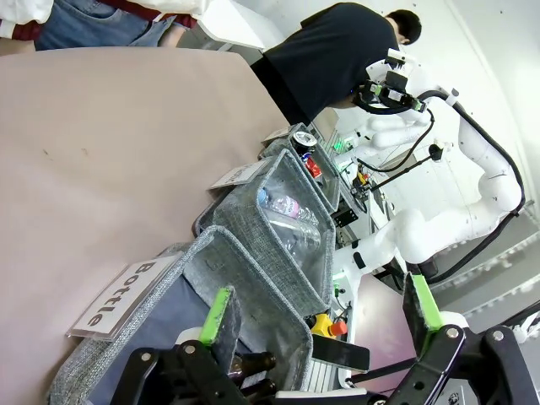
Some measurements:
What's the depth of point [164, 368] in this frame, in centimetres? Roughly 9.1cm
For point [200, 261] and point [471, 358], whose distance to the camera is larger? Point [200, 261]
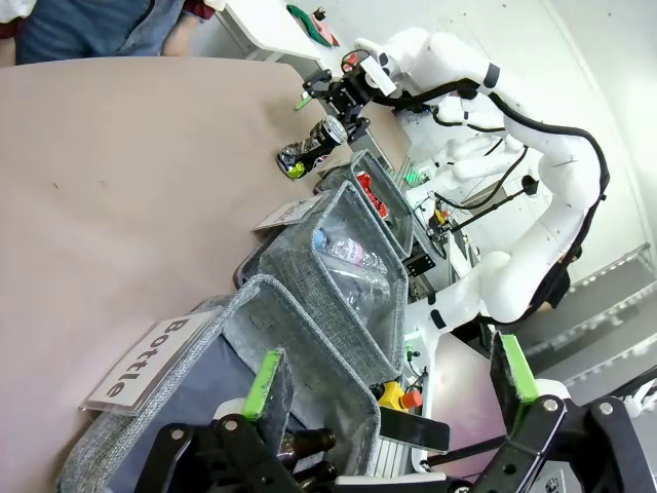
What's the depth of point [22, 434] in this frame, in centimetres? Roughly 19.1cm
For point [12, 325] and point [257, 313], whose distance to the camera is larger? Point [257, 313]
